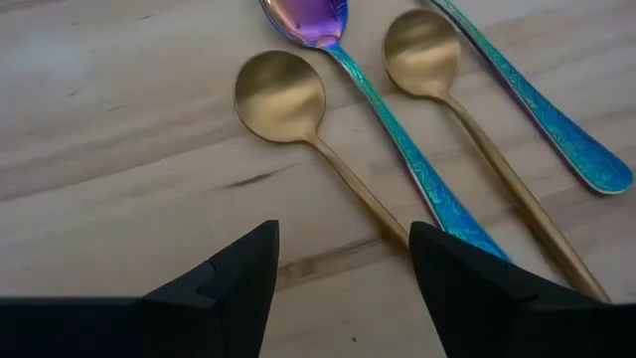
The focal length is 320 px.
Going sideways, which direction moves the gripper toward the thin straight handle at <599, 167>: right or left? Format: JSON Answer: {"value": "right"}
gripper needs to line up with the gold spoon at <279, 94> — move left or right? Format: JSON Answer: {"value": "left"}
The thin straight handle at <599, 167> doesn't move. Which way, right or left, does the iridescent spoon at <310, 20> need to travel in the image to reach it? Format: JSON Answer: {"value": "right"}
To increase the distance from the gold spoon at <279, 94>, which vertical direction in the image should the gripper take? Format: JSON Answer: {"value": "down"}
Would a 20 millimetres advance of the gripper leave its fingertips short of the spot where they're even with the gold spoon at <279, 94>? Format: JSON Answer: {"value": true}
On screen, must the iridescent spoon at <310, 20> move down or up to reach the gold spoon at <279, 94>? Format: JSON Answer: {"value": "down"}
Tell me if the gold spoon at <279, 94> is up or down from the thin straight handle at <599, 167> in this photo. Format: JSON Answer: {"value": "up"}
